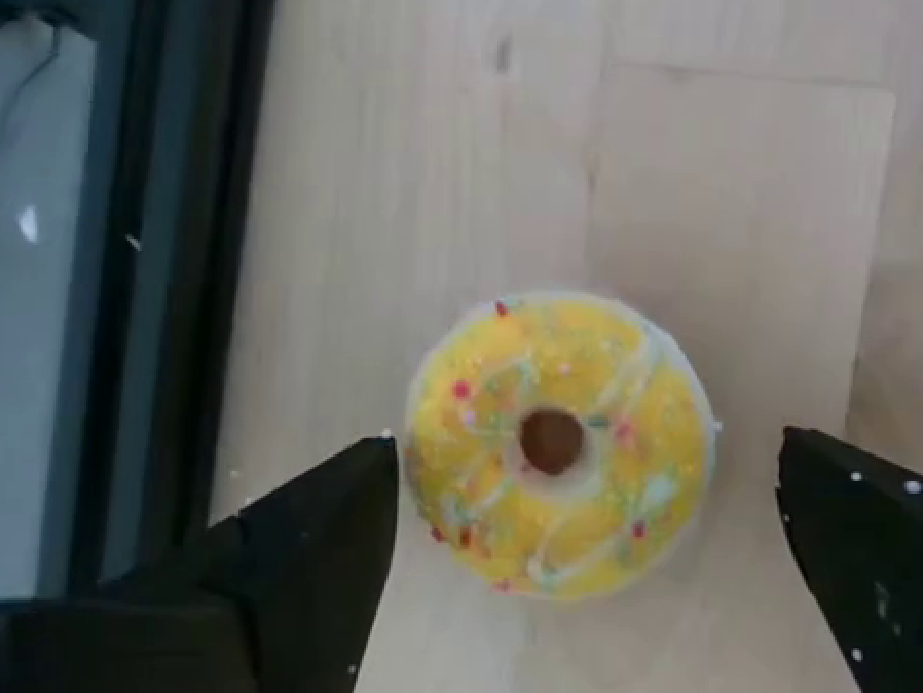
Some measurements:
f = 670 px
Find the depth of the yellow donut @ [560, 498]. 4.2 inches
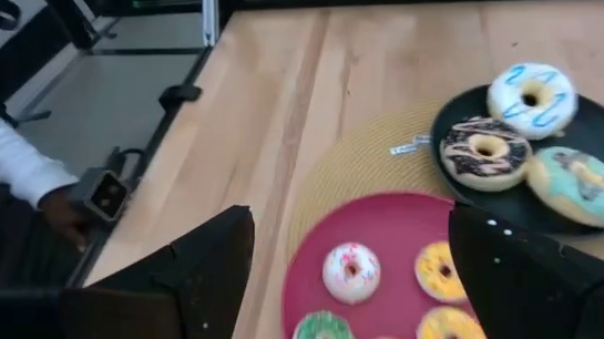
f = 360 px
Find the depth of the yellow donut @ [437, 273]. 11.4 inches
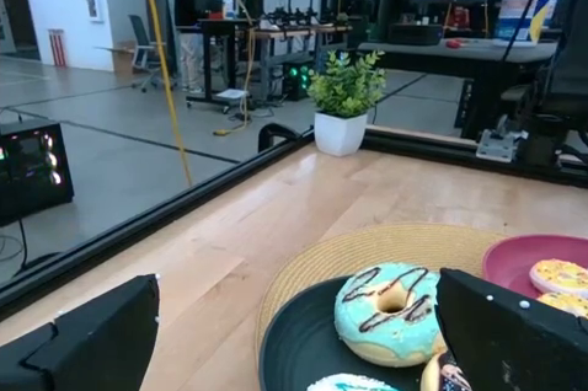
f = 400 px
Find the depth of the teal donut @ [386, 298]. 11.1 inches
